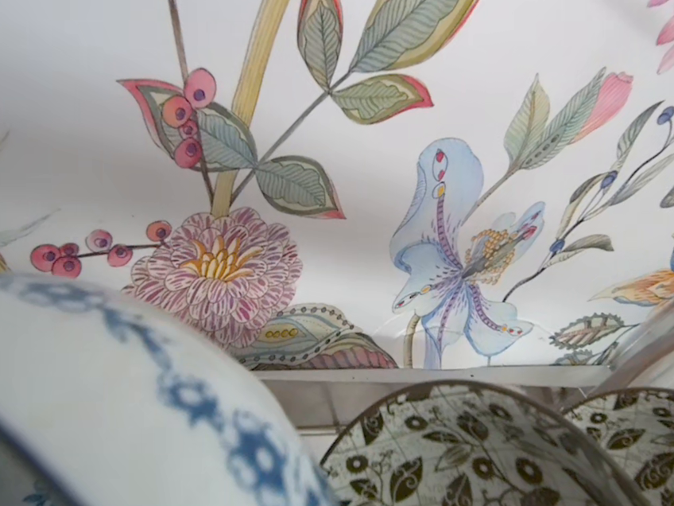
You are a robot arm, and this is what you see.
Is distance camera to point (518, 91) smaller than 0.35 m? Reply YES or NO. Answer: YES
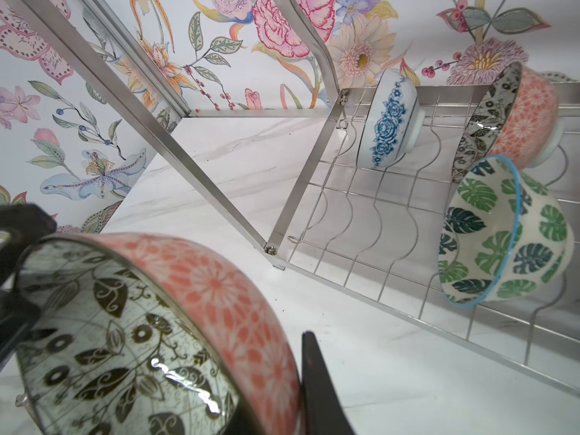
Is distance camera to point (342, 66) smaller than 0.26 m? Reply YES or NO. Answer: NO
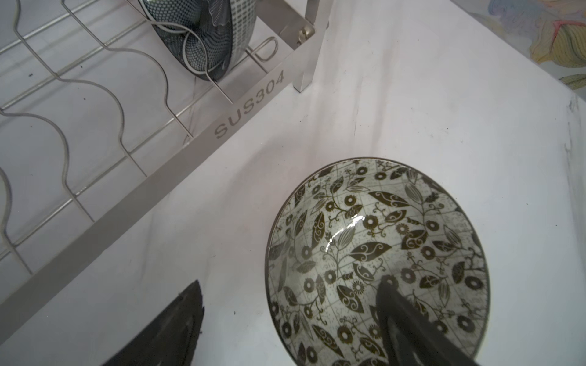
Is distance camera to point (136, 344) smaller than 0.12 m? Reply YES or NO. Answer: YES
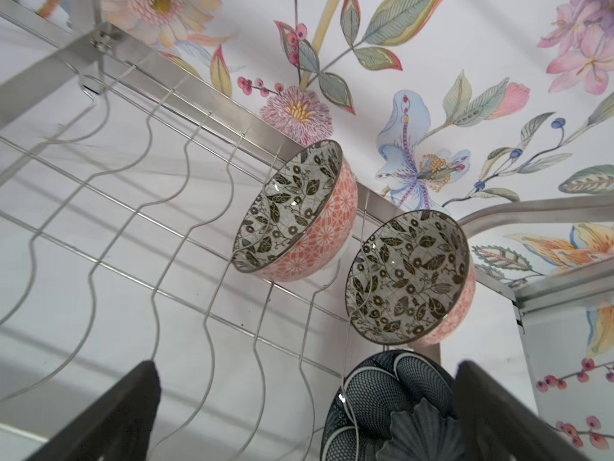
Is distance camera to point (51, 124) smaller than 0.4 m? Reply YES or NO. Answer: YES
